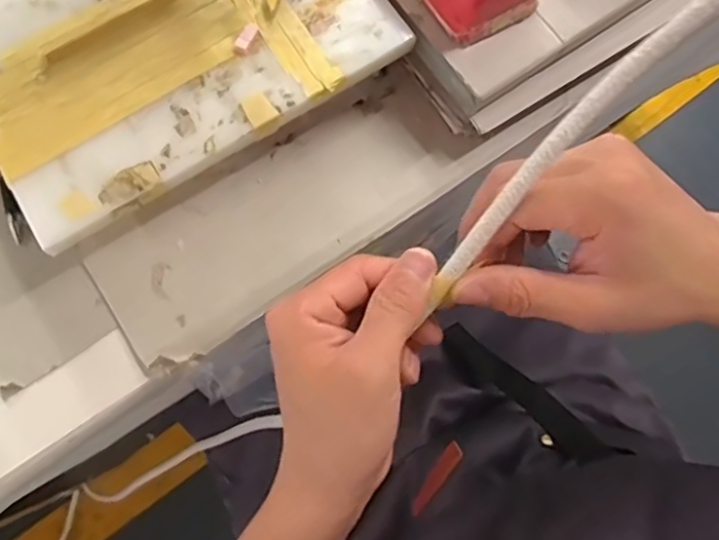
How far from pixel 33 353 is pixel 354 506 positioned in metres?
0.272

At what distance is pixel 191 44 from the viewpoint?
428 millimetres

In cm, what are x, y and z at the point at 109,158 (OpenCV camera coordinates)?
(-17.2, -7.8, 41.0)

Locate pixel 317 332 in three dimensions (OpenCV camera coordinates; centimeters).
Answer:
(-2.1, 2.7, 29.2)

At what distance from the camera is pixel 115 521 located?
1066mm

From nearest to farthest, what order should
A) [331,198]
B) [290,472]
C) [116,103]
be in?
1. [290,472]
2. [116,103]
3. [331,198]

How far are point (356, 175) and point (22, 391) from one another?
28.5cm

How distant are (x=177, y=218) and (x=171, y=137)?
0.241 ft

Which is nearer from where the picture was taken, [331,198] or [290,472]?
[290,472]

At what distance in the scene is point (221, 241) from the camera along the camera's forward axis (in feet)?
1.538

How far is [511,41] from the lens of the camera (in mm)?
451

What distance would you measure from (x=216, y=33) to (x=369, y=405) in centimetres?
29.5

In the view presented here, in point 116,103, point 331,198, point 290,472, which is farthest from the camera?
point 331,198

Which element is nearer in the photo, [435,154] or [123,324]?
[123,324]

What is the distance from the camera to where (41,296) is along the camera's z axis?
44.9 cm

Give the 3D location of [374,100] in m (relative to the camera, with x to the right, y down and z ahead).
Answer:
(0.011, -0.140, 0.499)

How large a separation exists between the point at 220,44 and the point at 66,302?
21.9 cm

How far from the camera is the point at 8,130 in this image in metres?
0.404

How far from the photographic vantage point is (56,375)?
44.2 centimetres

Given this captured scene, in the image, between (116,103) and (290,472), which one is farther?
(116,103)

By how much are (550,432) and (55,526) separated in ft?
2.894

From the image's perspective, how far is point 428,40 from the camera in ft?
1.462

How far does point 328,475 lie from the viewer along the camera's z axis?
0.956 ft
